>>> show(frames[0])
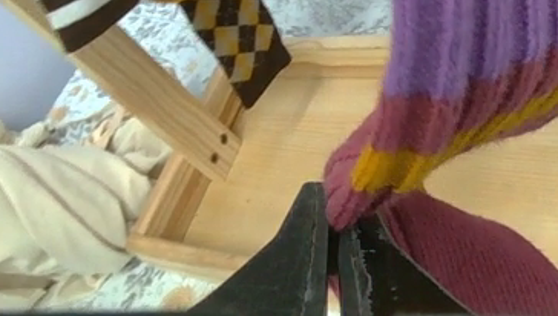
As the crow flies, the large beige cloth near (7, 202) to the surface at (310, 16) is 36 cm.
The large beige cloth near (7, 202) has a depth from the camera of 60 cm.
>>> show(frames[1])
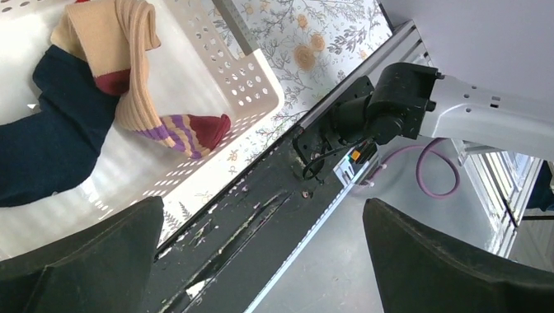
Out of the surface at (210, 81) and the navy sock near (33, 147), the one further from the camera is the surface at (210, 81).
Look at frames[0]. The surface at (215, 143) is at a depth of 64 cm.
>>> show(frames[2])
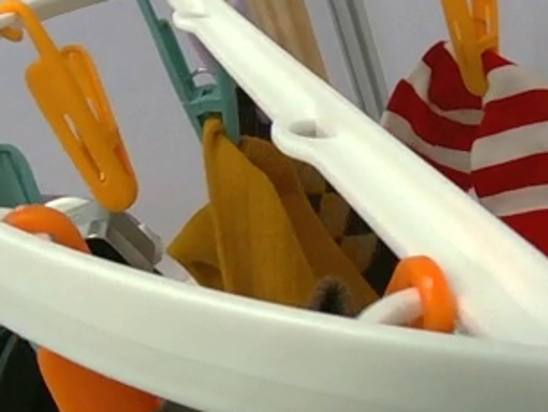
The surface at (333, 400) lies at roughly 9 cm from the camera.
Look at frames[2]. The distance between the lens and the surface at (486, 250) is 11 cm.
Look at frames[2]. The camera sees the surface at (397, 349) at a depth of 9 cm.
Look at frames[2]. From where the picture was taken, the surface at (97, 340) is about 11 cm away.
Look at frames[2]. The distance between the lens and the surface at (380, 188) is 13 cm.
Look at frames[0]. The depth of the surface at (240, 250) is 60 cm.
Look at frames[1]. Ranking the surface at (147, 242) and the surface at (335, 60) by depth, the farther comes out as the surface at (335, 60).
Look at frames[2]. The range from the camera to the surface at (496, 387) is 9 cm.
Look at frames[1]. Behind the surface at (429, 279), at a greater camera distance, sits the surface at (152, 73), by 29 cm.
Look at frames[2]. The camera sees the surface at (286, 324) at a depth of 10 cm.
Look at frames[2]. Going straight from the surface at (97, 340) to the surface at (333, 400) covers 4 cm.
